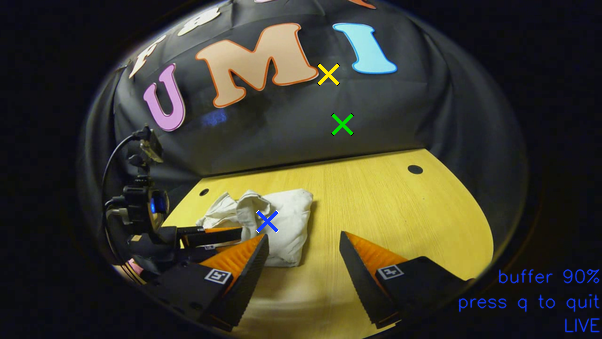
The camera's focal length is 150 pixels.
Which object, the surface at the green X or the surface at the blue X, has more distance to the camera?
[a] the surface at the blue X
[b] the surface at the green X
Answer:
[b] the surface at the green X
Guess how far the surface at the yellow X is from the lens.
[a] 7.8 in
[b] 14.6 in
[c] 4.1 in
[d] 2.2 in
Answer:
[b] 14.6 in
